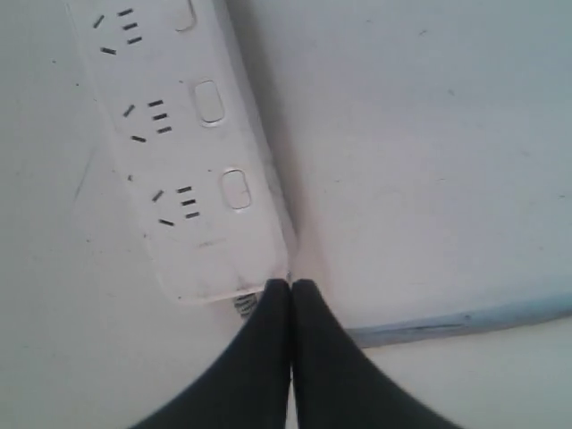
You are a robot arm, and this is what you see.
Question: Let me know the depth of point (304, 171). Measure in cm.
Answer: about 22.8 cm

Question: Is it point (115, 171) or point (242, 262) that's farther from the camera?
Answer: point (115, 171)

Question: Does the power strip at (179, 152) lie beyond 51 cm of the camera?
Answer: no

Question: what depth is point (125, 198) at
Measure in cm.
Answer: about 25.4 cm

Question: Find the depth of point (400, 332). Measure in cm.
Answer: about 23.3 cm

